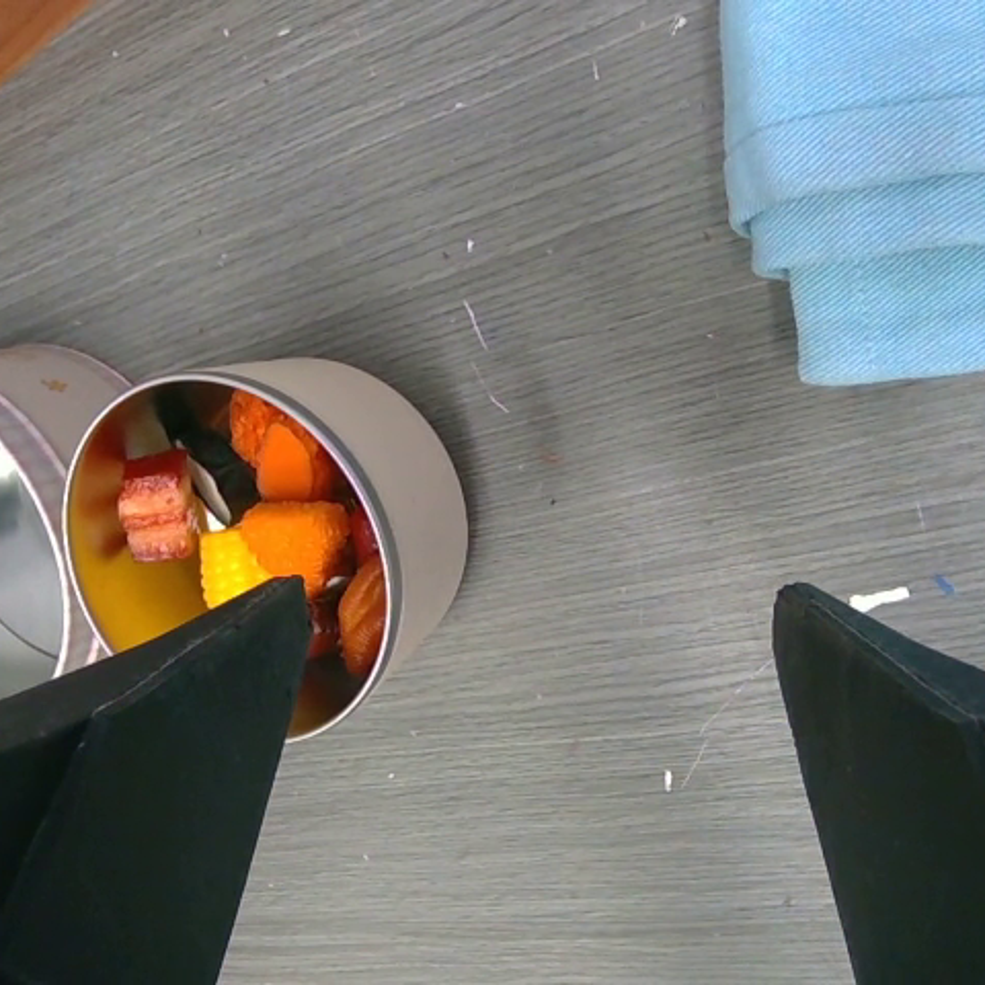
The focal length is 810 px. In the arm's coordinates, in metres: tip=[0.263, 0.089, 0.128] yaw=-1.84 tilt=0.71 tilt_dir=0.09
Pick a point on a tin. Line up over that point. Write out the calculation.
Tin: pixel (417, 503)
Where the gripper would land: (649, 481)
Error right in the picture ≈ -0.060 m
Error up in the picture ≈ -0.002 m
Picture right, in the arm's axes = (cos(yaw), sin(yaw)) = (cos(-1.84), sin(-1.84)) = (-0.266, -0.964)
Picture up, in the arm's axes = (-sin(yaw), cos(yaw)) = (0.964, -0.266)
Move = error right × picture right + error up × picture up = -0.060 × (-0.266, -0.964) + (-0.002) × (0.964, -0.266) = (0.014, 0.058) m
New position = tip + move = (0.263, 0.089) + (0.014, 0.058) = (0.277, 0.147) m
Length of the move = √(0.014² + 0.058²) = 0.060 m
Lined up before the move (within 0.02 m)? 0.060 ≥ 0.02, so no
